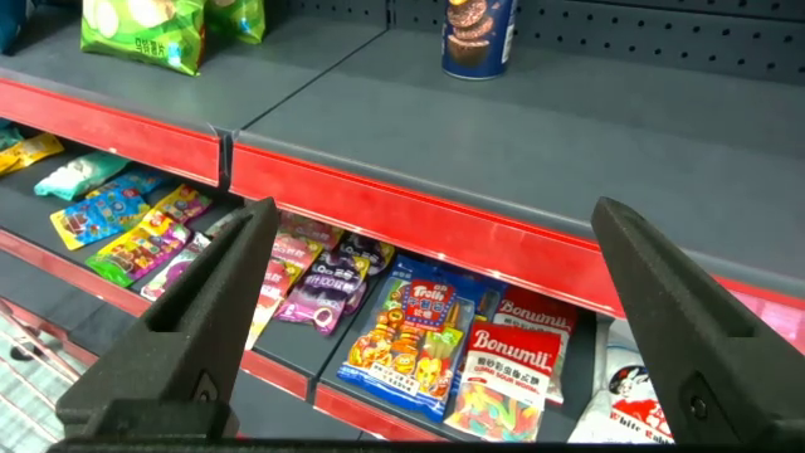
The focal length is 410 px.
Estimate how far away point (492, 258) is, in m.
0.257
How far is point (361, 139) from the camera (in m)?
0.308
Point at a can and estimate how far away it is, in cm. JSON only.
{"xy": [466, 49], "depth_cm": 37.8}
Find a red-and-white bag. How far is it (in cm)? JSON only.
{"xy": [532, 312], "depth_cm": 68.1}
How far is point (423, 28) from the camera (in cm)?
50.5
